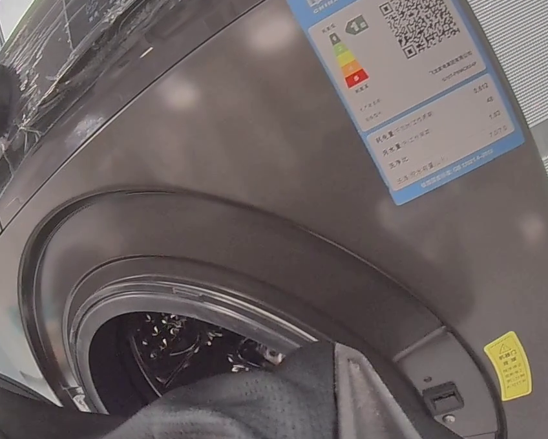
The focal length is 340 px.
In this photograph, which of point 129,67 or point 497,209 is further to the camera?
point 129,67

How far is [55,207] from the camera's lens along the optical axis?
0.755ft

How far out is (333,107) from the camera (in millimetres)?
141

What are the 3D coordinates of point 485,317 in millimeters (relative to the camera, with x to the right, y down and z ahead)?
(109, 55, 154)

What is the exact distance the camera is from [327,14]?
0.126m

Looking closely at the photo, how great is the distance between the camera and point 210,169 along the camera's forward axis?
0.569 ft

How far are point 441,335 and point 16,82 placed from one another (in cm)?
32.2

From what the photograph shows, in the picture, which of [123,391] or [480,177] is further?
[123,391]

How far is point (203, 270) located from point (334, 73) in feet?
0.463

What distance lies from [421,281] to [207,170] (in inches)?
4.87

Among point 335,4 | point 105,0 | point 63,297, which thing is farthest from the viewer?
point 63,297

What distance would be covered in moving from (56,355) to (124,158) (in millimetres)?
277

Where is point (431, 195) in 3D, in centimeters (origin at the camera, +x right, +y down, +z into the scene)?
(7.1, -1.0, 14.1)

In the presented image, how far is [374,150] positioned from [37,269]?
1.003 feet

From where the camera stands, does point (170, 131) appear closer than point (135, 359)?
Yes

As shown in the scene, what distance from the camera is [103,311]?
256 millimetres

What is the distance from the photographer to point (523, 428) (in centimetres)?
17.4

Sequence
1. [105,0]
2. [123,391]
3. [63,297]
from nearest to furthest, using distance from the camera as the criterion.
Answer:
[105,0], [63,297], [123,391]

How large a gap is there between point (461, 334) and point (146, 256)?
20.2cm

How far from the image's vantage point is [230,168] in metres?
0.169

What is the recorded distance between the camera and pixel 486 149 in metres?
0.125

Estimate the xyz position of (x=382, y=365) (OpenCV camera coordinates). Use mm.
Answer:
(64, 91, 194)

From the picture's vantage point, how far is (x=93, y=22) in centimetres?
15.8
